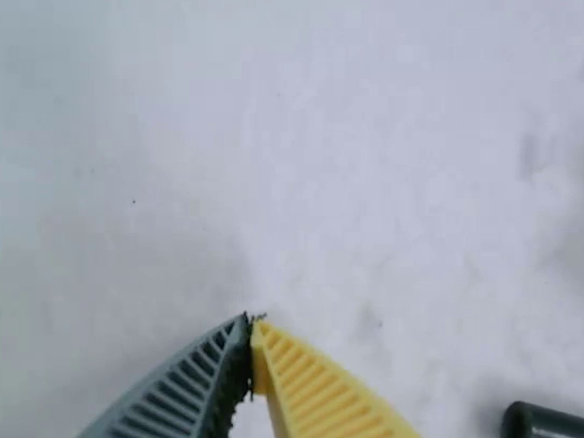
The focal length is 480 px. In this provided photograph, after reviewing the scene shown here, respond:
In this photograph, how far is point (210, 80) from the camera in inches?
7.06

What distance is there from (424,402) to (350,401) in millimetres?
67

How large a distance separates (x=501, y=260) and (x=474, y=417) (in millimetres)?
52

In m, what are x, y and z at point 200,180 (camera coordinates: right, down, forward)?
(-0.032, -0.014, 0.169)

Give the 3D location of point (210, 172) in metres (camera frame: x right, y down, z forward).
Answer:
(-0.029, -0.016, 0.170)

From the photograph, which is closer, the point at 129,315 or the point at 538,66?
the point at 129,315

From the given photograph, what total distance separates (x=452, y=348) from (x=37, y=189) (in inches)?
5.90

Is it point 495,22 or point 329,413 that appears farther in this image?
point 495,22

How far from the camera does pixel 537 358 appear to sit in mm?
159

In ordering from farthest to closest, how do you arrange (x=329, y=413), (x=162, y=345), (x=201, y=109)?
(x=201, y=109) > (x=162, y=345) > (x=329, y=413)

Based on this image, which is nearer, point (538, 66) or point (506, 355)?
point (506, 355)

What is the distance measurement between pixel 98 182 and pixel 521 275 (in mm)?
149

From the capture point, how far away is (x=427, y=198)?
17.2 centimetres

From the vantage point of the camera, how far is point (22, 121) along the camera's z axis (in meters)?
0.171

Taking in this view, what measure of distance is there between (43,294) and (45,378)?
27mm

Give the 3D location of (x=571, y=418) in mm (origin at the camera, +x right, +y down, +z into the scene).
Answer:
(82, 59, 143)

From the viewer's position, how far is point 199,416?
0.296 feet

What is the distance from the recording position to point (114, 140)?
0.171 meters

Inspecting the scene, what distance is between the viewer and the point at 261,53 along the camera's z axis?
0.183 meters

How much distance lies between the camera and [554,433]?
13.9cm

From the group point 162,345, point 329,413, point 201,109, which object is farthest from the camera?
point 201,109

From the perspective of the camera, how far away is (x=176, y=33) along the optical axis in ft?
0.603

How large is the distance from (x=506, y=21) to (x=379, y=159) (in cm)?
7.8
